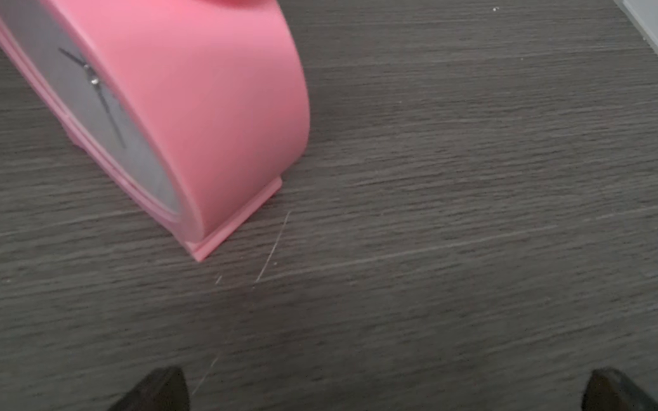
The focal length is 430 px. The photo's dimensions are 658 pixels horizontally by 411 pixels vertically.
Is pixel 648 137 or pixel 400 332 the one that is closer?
pixel 400 332

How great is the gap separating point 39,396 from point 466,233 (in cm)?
14.4

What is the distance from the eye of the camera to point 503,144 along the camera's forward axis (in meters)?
0.195

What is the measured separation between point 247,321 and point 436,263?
69mm

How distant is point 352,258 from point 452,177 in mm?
57

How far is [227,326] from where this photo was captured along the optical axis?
153 mm

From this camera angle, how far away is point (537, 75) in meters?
0.222

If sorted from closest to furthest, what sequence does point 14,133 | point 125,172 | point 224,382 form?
point 224,382
point 125,172
point 14,133

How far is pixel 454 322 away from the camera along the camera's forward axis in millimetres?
153

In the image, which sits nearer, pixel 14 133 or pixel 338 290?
pixel 338 290

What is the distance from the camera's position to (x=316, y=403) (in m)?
0.142

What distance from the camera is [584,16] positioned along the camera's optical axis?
0.253 meters

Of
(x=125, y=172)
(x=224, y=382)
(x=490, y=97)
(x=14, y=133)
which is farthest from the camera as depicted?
(x=490, y=97)

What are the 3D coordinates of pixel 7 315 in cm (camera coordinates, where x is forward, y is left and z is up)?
(15.6, 9.7, -3.0)

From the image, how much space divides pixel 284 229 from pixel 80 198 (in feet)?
0.245

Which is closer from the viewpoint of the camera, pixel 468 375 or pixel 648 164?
pixel 468 375

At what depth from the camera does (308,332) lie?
152mm

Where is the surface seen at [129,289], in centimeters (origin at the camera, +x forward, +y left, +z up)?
(15.9, 6.4, -2.4)

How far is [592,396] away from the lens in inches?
3.68

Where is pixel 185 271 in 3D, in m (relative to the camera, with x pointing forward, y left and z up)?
(0.162, 0.047, -0.020)

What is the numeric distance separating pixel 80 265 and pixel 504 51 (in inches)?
8.69

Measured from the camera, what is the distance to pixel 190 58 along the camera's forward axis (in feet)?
0.322
